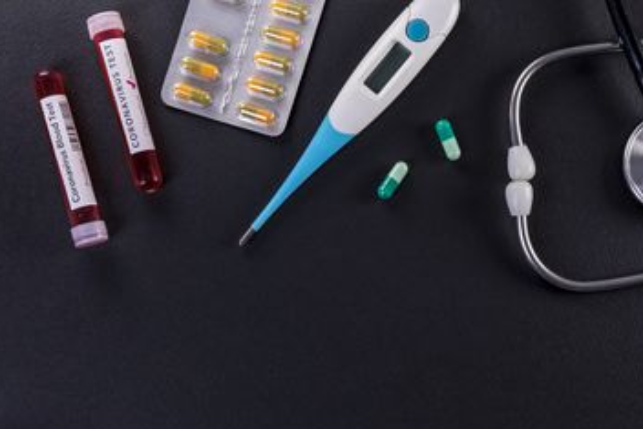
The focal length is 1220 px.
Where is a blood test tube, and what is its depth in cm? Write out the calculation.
Pixel: (126, 99)
Edge pixels: (101, 13), (152, 192)
Span in pixels = √((152 - 101)² + (192 - 13)²) = 186 px
Actual span ≈ 7.8 cm
Distance = focal length × actual span / span in pixels = 1220 × 7.8 / 186 = 51.2 cm
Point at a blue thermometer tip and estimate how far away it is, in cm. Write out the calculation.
Pixel: (302, 172)
Edge pixels: (240, 245), (337, 130)
Span in pixels = √((337 - 240)² + (245 - 130)²) = 150 px
Actual span ≈ 6.2 cm
Distance = focal length × actual span / span in pixels = 1220 × 6.2 / 150 = 50.4 cm
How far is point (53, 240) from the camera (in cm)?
52.1
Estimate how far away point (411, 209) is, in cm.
51.0
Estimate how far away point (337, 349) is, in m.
0.51
